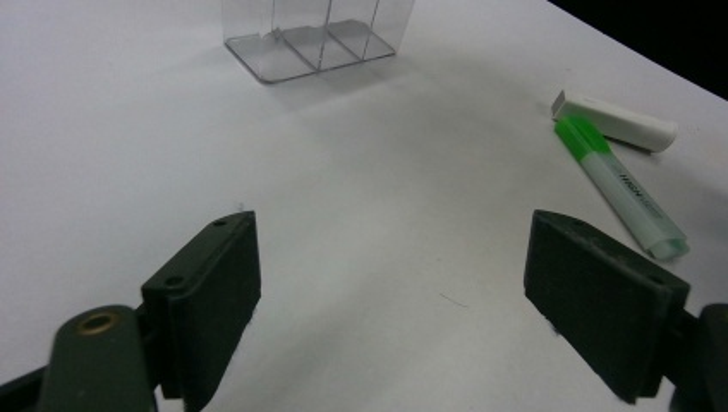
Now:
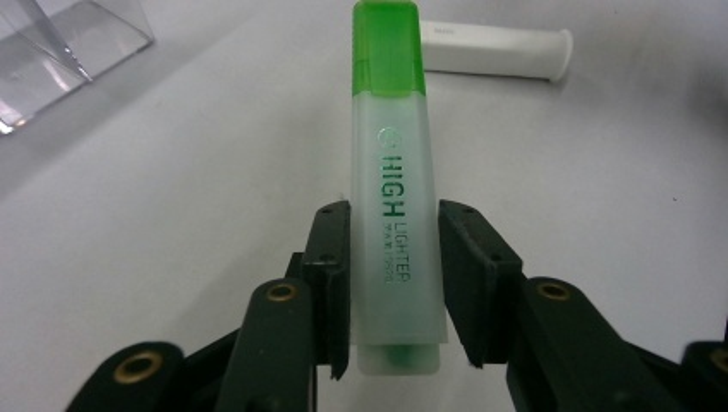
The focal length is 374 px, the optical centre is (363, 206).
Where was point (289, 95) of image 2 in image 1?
[480, 109]
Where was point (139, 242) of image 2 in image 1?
[395, 154]
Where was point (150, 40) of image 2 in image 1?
[394, 52]
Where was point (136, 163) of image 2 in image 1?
[389, 114]
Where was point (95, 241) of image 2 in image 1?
[368, 145]
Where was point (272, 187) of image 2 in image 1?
[473, 154]
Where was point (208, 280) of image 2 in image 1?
[438, 188]
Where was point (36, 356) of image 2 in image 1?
[340, 190]
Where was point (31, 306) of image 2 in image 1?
[335, 164]
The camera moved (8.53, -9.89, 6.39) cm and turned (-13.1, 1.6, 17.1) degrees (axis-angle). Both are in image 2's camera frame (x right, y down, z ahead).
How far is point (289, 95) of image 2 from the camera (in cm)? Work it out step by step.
Match in image 1: (480, 109)
Lens distortion: small
With the camera's turn undone = (480, 109) rotated by (13.1, -1.6, -17.1) degrees = (430, -20)
Shift in x = 430 − 289 = 141 px
Pixels from centre = 430 − 363 = 67 px
Depth = (focal length × move right − pixels from centre × move ahead) / shift = (374 × 8.53 − 67 × 6.39) / 141 = (3190.22 − 428.13) / 141 = 2762.09 / 141 = 19.6 cm
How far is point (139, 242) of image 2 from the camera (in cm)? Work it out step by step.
Match in image 1: (395, 154)
Lens distortion: small
With the camera's turn undone = (395, 154) rotated by (13.1, -1.6, -17.1) degrees = (355, 58)
Shift in x = 355 − 139 = 216 px
Pixels from centre = 355 − 363 = -8 px
Depth = (focal length × move right − pixels from centre × move ahead) / shift = (374 × 8.53 − (-8) × 6.39) / 216 = (3190.22 − (-51.12)) / 216 = 3241.34 / 216 = 15.0 cm
